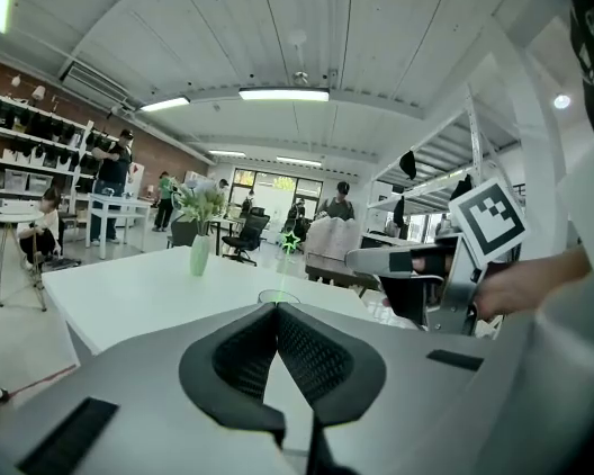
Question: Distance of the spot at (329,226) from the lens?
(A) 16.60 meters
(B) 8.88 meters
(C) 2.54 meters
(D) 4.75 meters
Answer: C

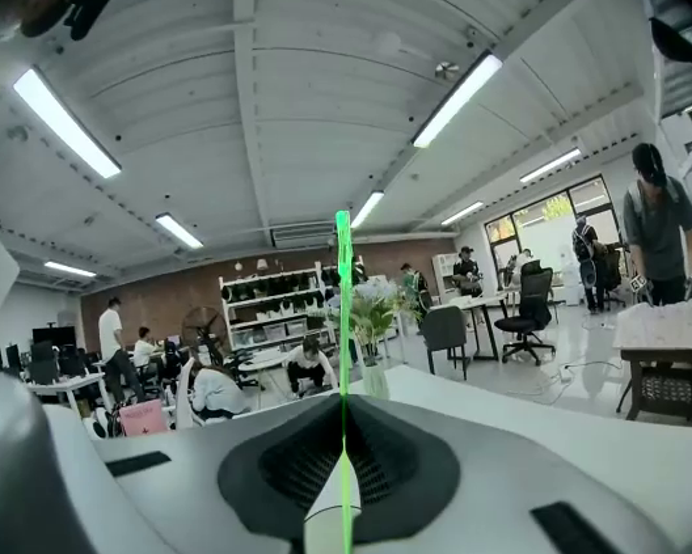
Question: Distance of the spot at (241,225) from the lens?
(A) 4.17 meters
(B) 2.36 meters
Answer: A

